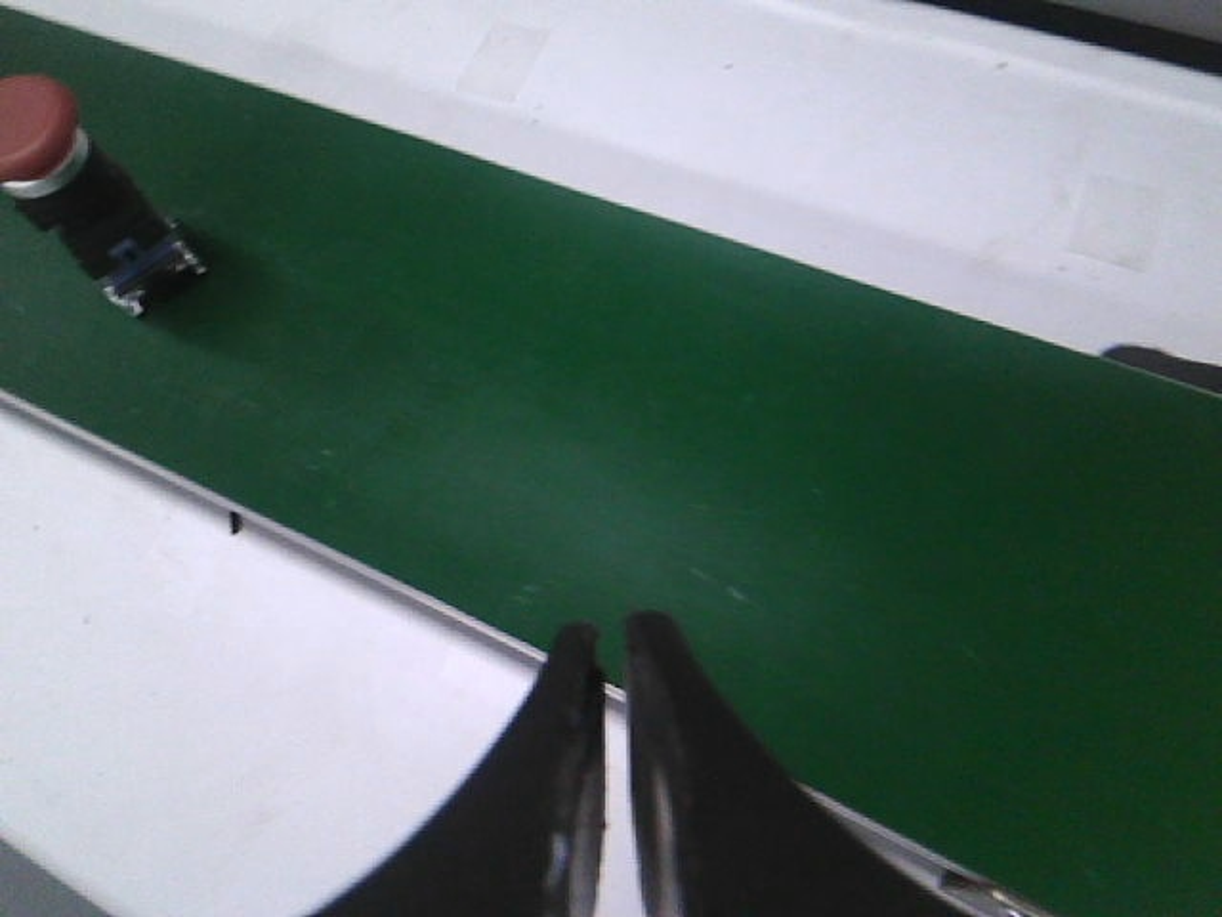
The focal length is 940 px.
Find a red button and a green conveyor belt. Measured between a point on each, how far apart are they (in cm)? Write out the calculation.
Red button: pixel (35, 104), depth ≈ 25.8 cm
Green conveyor belt: pixel (927, 530), depth ≈ 26.6 cm
Difference in the image plane ≈ 27.2 cm
Depth difference = 26.6 - 25.8 = 0.8 cm
Distance = √(difference in the image plane² + depth difference²) = √(27.2² + 0.8²) = 27.2 cm
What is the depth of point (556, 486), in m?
0.286
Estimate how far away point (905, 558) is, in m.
0.264
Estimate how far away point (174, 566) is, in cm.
36.6
